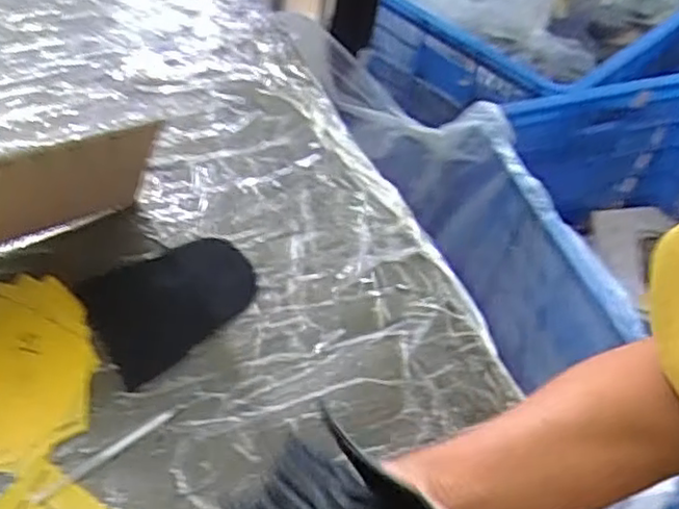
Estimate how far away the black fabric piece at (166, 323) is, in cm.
52.9
